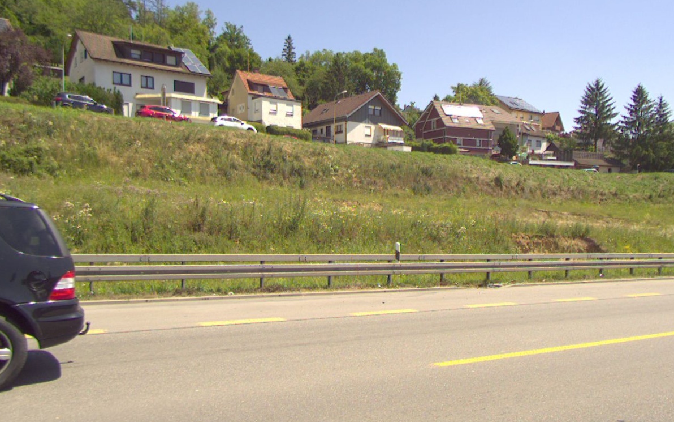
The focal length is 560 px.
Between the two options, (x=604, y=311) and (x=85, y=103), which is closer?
(x=604, y=311)

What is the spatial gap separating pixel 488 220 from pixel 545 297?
42.6 ft

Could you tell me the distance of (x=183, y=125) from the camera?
3896 centimetres

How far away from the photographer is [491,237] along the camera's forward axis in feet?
81.8

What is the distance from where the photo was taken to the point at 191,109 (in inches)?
2379

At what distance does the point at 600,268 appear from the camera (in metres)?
21.1

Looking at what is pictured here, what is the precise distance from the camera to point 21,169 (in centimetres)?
2863

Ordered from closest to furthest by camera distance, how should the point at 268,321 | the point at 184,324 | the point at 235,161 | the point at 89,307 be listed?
1. the point at 89,307
2. the point at 184,324
3. the point at 268,321
4. the point at 235,161

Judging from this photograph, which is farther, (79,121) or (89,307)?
(79,121)

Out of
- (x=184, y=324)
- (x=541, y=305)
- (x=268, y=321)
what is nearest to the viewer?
(x=184, y=324)

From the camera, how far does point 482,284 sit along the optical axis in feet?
53.4

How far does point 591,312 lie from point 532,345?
13.6 ft

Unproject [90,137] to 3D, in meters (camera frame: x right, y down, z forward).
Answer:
(-14.96, -4.25, 33.31)

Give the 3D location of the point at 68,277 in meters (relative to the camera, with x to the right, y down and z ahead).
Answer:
(-2.58, 0.61, 5.21)

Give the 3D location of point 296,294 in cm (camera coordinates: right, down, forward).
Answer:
(-92, 182, 1247)

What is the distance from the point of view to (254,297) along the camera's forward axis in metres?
11.8

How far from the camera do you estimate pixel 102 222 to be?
5589mm

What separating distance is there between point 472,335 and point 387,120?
7310 cm

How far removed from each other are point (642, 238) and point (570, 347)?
27.9m

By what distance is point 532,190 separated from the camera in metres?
62.6

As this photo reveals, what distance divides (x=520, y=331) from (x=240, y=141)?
1378 inches

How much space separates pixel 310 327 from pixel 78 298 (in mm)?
3745

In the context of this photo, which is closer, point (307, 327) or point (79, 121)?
point (307, 327)
